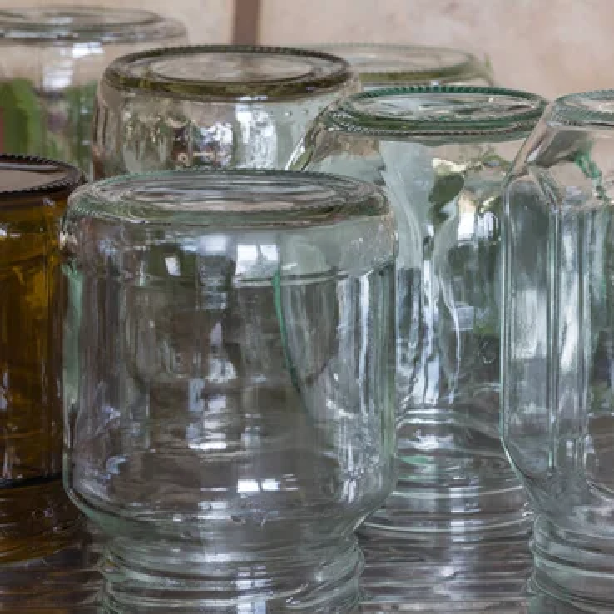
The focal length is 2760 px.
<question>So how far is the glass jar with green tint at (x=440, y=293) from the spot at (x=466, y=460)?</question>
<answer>In the real scene, the glass jar with green tint at (x=440, y=293) and the spot at (x=466, y=460) are separated by 5cm, point to point.</answer>
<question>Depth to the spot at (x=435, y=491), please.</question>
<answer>The z-distance from the camera to the spot at (x=435, y=491) is 80cm.</answer>
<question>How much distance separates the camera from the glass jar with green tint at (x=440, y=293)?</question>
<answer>Looking through the camera, the glass jar with green tint at (x=440, y=293) is about 80cm away.</answer>
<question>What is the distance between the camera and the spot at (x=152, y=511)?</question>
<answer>The camera sees the spot at (x=152, y=511) at a depth of 73cm.</answer>
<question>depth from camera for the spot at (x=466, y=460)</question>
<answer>The camera sees the spot at (x=466, y=460) at a depth of 80cm.</answer>
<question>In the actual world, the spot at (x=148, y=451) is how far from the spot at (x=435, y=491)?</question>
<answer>Measured in 3D, the distance from the spot at (x=148, y=451) to the spot at (x=435, y=491) is 10cm.</answer>
